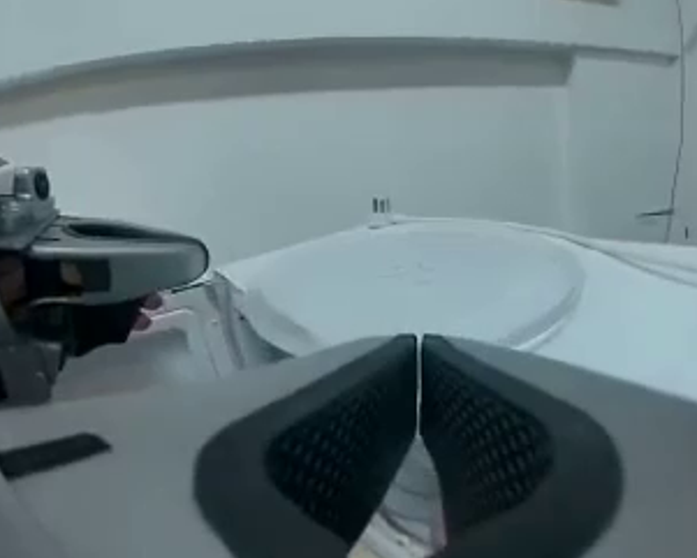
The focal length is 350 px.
> Give me the depth of the spot at 536,130.
Its depth is about 1.21 m.
> How far apart are the spot at 536,19 and the spot at 522,197 in real space, point to point?
Estimated: 0.73 m.
> Calculate the distance from the spot at 568,193 to the spot at 181,158.
About 1.58 m apart.
> Could you estimate how far the spot at 181,158 is from the camera?
1.18 m from the camera.
> The spot at 536,19: more than 0.53 m from the lens or not? (yes/no)
yes
